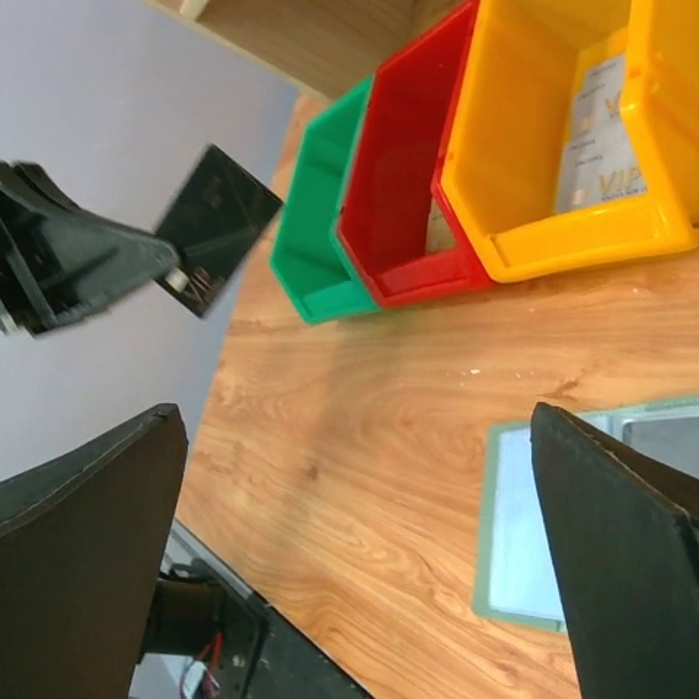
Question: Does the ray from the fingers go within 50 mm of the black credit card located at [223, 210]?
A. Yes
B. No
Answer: B

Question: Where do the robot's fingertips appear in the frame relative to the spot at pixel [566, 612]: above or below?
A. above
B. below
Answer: A

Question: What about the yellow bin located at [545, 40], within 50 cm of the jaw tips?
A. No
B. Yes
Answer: B

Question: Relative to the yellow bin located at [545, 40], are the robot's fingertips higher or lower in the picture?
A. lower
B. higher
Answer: A

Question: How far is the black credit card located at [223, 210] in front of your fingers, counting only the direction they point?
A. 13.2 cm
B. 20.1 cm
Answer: B

